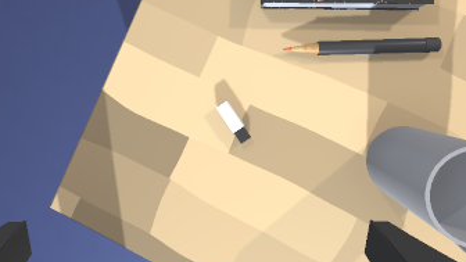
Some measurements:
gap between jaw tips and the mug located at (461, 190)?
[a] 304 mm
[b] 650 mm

a

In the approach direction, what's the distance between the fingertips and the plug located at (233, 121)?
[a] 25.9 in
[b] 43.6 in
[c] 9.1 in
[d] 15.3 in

c

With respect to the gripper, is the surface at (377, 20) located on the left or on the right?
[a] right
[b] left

a

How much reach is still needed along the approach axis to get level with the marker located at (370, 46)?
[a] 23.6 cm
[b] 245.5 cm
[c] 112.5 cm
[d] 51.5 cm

a

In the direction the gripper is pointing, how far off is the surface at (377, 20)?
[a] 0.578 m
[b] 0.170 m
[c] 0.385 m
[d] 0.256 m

d

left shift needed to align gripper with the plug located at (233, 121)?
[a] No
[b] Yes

a

